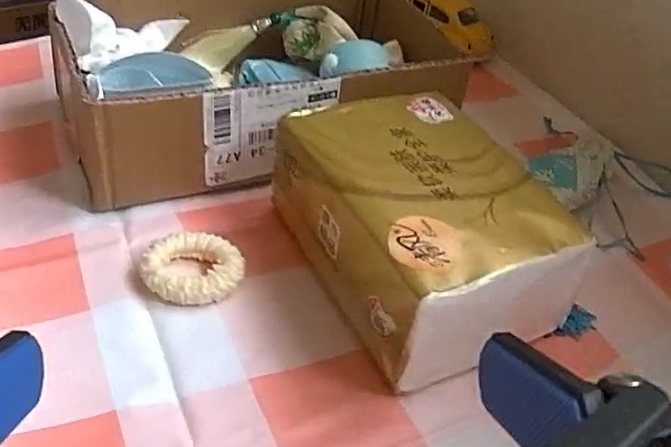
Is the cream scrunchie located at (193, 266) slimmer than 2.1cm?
No.
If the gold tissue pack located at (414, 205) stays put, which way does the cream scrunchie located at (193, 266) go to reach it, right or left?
Right.
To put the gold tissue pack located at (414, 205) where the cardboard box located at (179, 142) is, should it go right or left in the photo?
Left.
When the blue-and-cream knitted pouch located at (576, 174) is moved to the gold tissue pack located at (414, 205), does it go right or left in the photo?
Left.
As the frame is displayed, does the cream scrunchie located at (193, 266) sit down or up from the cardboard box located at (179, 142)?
Down.
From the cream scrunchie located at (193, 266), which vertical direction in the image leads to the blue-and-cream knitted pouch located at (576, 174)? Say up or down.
Up.
